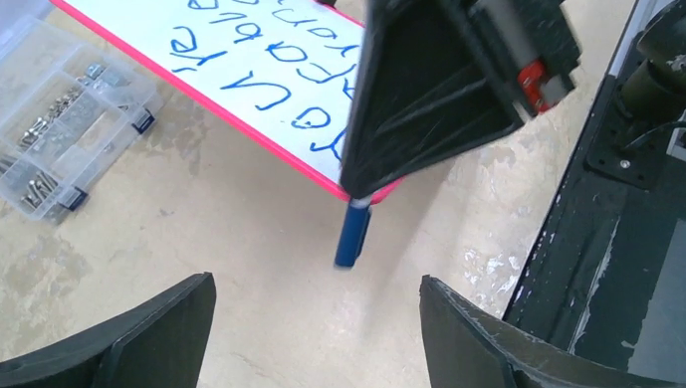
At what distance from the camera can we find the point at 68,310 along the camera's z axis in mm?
438

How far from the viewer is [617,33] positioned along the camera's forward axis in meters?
0.53

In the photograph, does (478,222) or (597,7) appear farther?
(597,7)

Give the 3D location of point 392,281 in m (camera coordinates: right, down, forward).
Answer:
(0.050, 0.089, 0.432)

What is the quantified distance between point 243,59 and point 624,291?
0.42 m

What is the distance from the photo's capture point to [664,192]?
1.452ft

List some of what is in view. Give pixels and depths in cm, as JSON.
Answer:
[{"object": "bare table", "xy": [207, 232], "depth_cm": 46.3}, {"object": "whiteboard", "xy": [121, 7], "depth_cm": 37.9}, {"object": "blue marker", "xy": [352, 234], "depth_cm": 21.9}]

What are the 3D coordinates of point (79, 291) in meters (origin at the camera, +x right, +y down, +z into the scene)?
(-0.282, 0.105, 0.445)

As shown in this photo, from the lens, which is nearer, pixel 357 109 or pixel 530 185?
pixel 357 109

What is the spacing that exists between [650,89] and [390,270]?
314 millimetres

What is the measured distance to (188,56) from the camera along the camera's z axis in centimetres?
35.4

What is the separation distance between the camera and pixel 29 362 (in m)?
0.07

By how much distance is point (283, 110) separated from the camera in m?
0.34

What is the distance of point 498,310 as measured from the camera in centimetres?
41.5

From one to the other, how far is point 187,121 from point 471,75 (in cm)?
43.5

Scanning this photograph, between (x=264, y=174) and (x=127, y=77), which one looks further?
(x=127, y=77)

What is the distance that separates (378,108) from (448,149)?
0.107ft

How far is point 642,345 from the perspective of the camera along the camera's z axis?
0.39m
